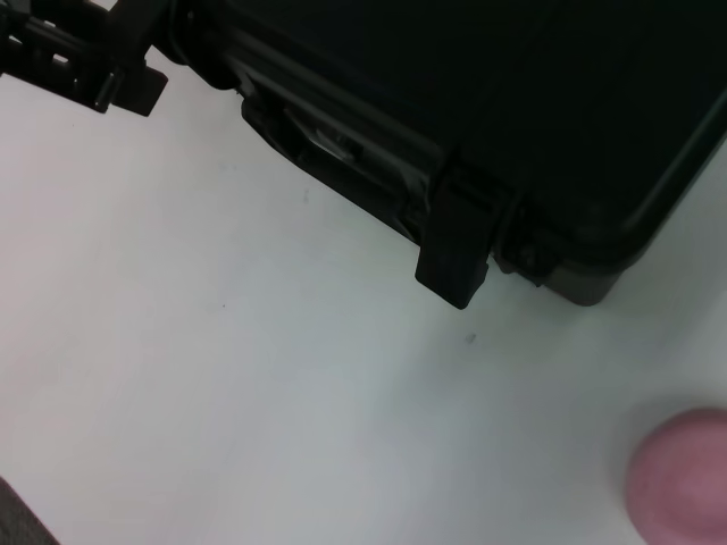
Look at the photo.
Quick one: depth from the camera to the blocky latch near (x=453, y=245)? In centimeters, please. It's roughly 24.2 cm from the lens.
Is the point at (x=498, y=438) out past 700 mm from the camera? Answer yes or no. no
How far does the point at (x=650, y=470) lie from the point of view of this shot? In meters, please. Somewhere near 0.287 m.
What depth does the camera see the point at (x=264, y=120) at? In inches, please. Close to 12.7 in.
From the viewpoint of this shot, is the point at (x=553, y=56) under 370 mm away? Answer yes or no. yes
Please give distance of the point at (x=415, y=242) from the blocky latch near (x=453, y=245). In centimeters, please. Approximately 9.6 cm.
